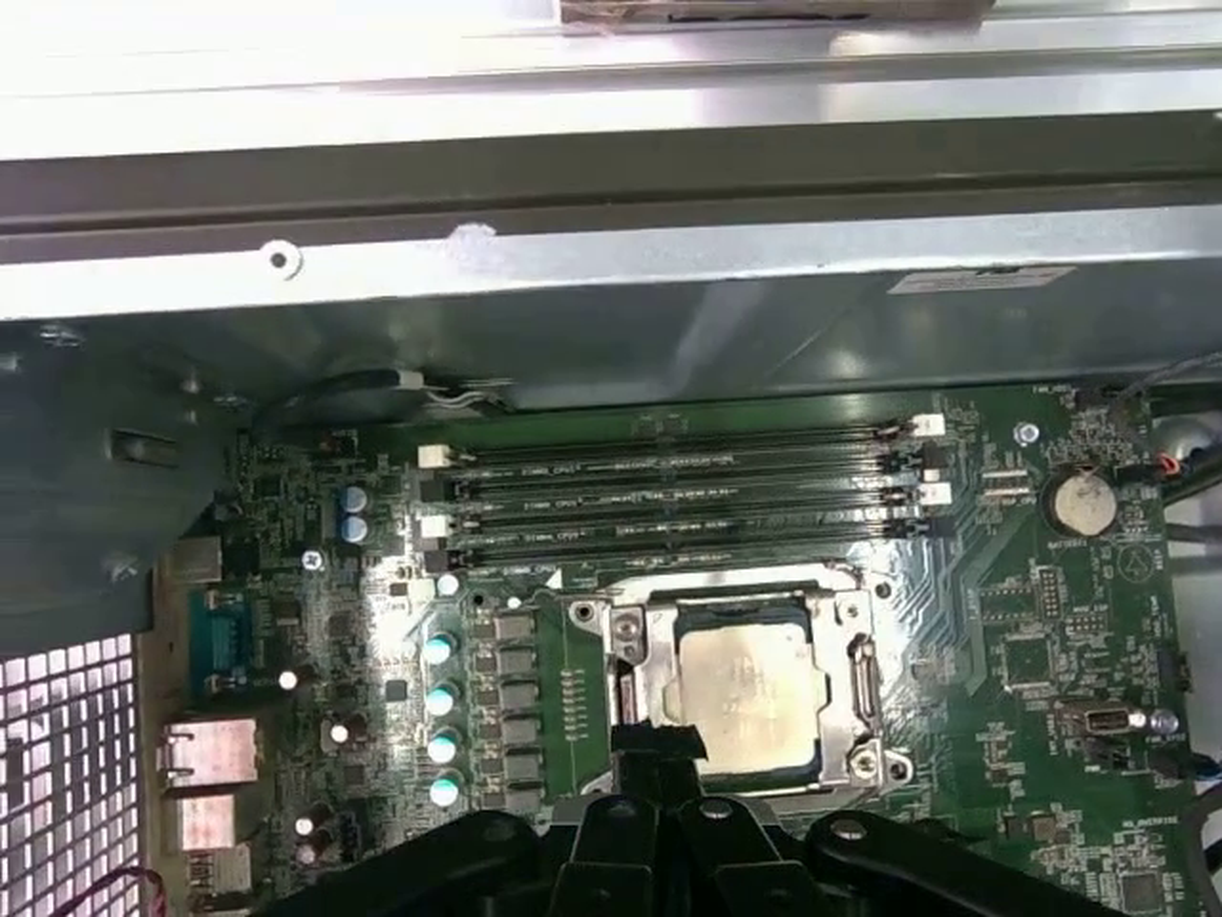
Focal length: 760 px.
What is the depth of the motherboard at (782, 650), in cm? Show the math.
Physical span ≈ 31.0 cm
Endpoints: (191, 650), (1179, 650)
Span in pixels = 1179 - 191 = 988 px
Depth = focal length * physical span / span in pixels = 760 * 31.0 / 988 = 23.8 cm
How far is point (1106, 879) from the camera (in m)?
0.238
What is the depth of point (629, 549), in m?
0.239
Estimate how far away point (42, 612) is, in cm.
16.3
